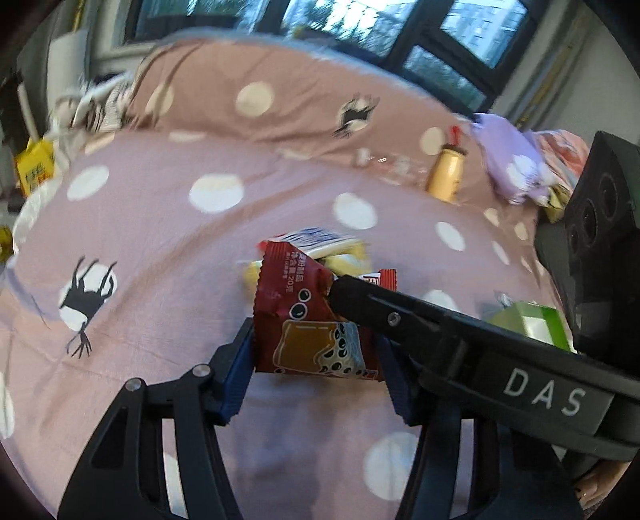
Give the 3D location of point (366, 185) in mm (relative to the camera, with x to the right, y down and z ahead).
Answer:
(81, -132, 411)

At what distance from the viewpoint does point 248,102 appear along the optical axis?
1.221 ft

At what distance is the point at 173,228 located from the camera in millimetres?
223

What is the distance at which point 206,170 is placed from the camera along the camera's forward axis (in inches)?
11.62

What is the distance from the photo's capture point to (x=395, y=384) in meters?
0.076

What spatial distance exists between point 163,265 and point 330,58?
1.573 ft

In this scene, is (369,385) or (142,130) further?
(142,130)

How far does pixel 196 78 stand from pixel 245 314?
0.429 m

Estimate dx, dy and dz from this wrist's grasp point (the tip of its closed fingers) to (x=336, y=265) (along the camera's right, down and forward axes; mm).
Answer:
(13, -31, 74)

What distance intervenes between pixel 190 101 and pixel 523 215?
995 mm

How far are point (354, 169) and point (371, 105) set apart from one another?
0.147 meters

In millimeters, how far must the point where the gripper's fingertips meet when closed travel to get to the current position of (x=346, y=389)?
101

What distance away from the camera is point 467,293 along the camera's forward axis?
33.0cm

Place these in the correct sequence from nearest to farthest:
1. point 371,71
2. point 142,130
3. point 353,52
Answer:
point 142,130, point 371,71, point 353,52

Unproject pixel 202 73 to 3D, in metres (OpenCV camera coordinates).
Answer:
(-0.217, -0.343, 0.311)

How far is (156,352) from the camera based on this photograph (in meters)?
0.152

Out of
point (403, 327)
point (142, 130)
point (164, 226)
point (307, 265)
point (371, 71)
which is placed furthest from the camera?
point (371, 71)

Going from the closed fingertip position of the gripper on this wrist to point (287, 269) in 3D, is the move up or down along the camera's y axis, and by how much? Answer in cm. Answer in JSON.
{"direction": "up", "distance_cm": 3.1}

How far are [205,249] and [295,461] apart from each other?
0.682ft

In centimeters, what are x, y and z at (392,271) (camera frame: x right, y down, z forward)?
(4.1, 0.6, 13.5)

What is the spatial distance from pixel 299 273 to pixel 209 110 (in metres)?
0.433

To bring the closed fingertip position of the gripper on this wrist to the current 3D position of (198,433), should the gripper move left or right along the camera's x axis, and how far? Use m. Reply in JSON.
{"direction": "left", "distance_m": 0.031}

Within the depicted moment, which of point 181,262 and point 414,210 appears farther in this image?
point 414,210

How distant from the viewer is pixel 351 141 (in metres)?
0.456

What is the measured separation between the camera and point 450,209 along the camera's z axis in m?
0.490

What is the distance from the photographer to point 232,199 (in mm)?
278

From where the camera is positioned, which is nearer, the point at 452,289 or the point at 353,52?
the point at 452,289
